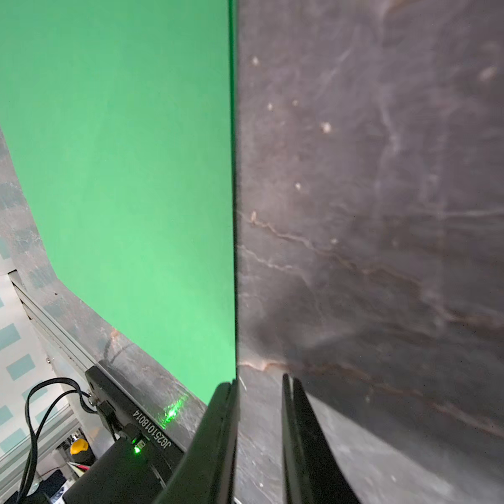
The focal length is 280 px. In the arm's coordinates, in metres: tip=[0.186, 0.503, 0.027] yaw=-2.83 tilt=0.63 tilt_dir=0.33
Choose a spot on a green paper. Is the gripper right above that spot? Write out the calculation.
Green paper: at (108, 76)
Where the gripper would land: (281, 373)
Error right in the image ≈ -0.071 m
Error up in the image ≈ 0.092 m
Image right, in the arm's axes = (cos(yaw), sin(yaw)) = (cos(-2.83), sin(-2.83)) = (-0.952, -0.307)
Image up, in the arm's axes = (-sin(yaw), cos(yaw)) = (0.307, -0.952)
Move = error right × image right + error up × image up = -0.071 × (-0.952, -0.307) + 0.092 × (0.307, -0.952) = (0.096, -0.066) m
Target = tip + move = (0.186, 0.503) + (0.096, -0.066) = (0.282, 0.437) m
Length of the move = √(0.096² + (-0.066)²) = 0.116 m
Lined up (within 0.02 m)? 0.116 ≥ 0.02, so no
